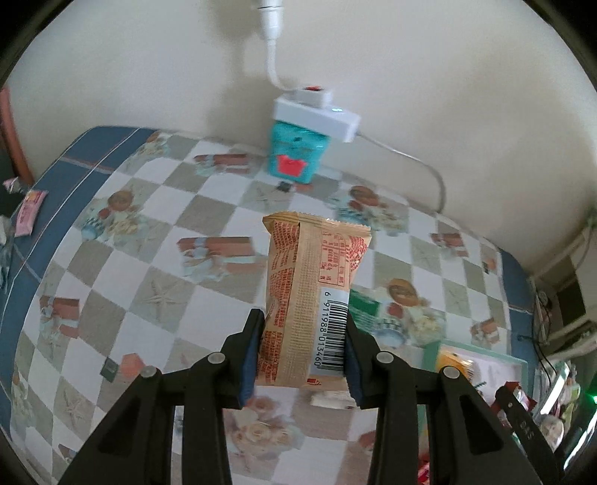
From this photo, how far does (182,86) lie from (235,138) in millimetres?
155

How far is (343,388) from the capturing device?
9.3 centimetres

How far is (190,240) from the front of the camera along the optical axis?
0.26 m

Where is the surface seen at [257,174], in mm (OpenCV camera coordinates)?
(-63, -129, 343)

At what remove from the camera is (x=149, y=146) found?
0.33m

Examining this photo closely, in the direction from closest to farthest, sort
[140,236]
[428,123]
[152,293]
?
[152,293]
[140,236]
[428,123]

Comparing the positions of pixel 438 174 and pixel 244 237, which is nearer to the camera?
pixel 244 237

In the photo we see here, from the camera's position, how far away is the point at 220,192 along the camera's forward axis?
0.31 meters

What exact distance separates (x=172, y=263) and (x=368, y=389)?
247mm

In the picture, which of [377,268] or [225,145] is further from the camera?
[225,145]

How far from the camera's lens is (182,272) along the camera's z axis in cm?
23.7

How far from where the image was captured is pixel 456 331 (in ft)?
0.89

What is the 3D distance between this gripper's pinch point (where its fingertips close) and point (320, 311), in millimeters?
38

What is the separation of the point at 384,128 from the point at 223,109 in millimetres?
275

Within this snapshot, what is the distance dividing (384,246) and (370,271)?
5.5cm

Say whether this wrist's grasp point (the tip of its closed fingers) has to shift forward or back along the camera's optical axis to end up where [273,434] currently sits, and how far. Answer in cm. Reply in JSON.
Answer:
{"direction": "forward", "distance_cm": 4.2}

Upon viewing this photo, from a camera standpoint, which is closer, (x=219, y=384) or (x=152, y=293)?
(x=219, y=384)

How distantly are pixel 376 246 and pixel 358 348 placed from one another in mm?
258

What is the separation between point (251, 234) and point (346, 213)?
5.84 inches

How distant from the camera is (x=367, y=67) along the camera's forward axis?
0.755 ft

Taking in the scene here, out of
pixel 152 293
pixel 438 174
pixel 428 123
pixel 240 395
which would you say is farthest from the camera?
pixel 438 174

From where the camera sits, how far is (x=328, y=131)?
10.76 inches

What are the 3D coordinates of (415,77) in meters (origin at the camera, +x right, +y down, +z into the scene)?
(0.168, -0.257, 0.219)

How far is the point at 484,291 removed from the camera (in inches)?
12.89

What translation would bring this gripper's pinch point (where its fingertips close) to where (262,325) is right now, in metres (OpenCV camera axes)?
(-0.016, -0.003, -0.029)

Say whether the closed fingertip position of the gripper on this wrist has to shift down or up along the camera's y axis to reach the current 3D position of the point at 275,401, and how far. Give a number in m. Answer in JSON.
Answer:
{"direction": "down", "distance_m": 0.107}

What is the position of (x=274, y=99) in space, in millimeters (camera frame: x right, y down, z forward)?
(-37, -252, 305)
